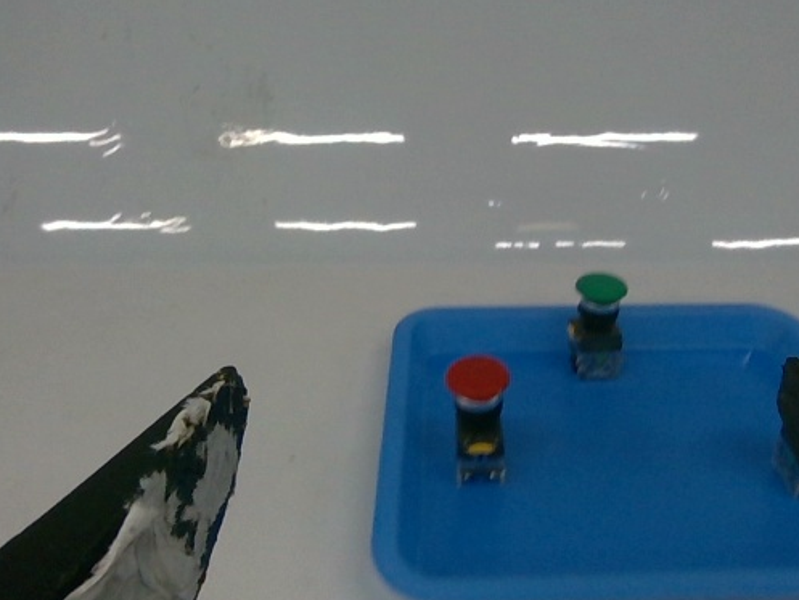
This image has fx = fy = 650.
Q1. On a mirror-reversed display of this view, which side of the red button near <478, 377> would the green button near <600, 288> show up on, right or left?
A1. Left.

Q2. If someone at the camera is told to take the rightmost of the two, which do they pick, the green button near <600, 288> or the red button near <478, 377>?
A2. The green button.

